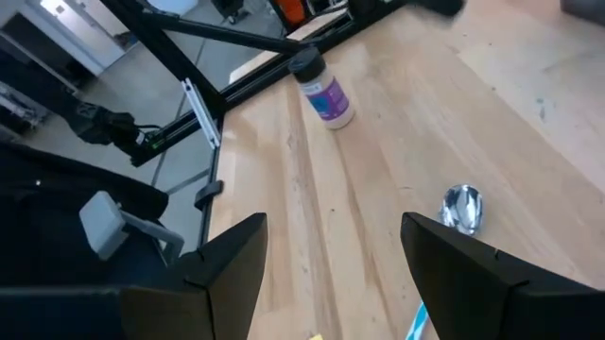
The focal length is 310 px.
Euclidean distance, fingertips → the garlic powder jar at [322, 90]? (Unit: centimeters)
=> around 31.5 cm
